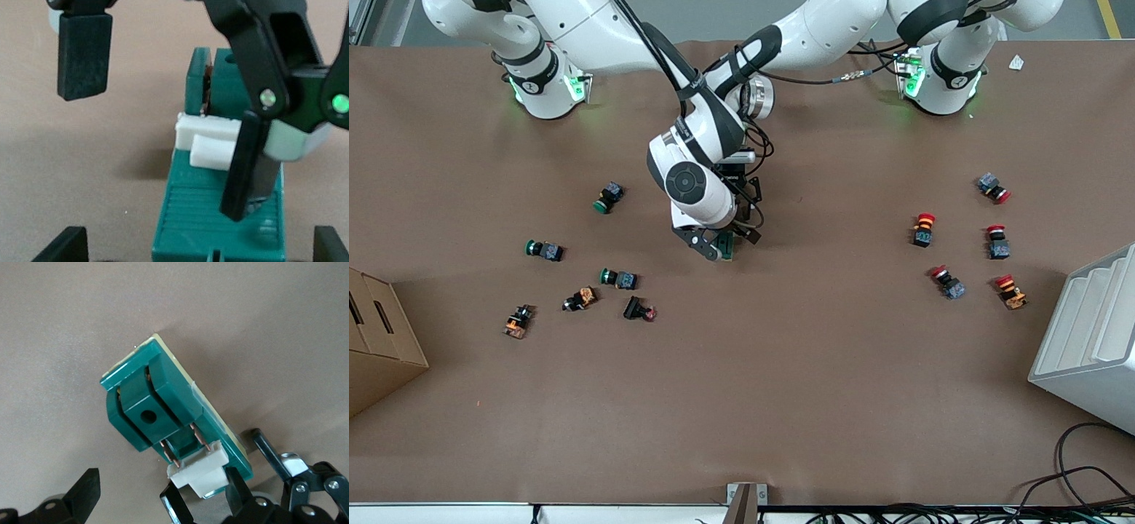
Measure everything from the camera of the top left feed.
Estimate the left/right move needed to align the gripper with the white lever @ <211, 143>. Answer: right by 0.6 centimeters
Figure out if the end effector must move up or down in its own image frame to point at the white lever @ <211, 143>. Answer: up
